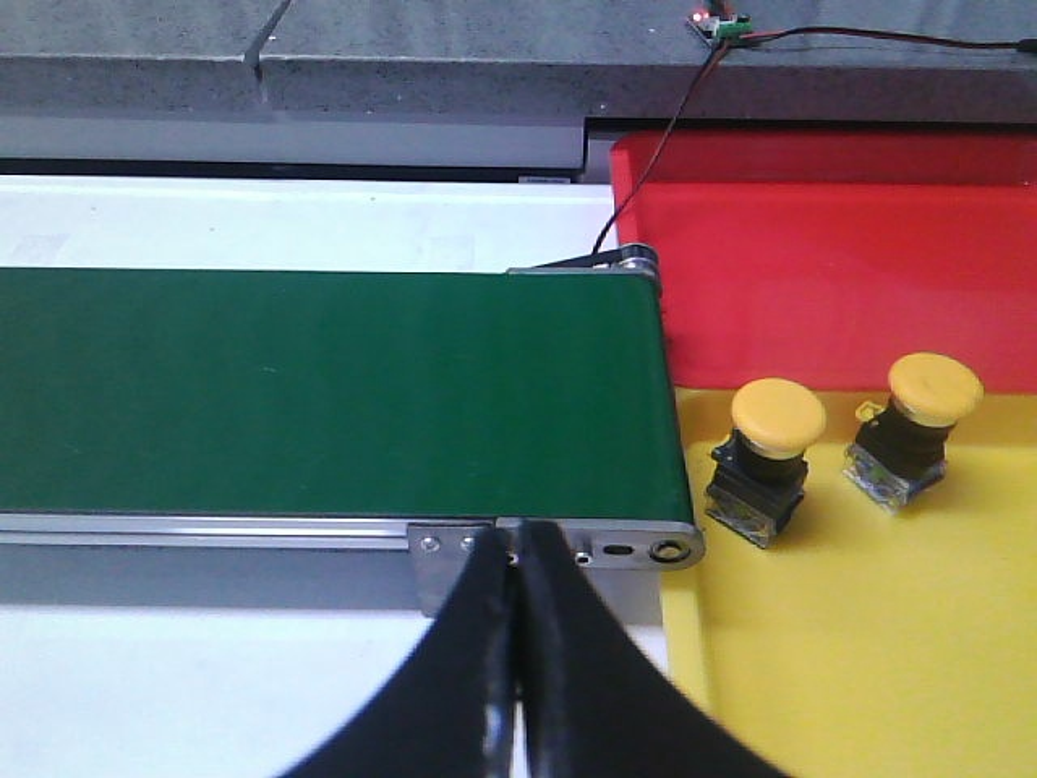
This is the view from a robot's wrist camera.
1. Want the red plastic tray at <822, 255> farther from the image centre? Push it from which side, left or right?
left
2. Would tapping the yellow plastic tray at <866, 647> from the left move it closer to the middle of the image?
no
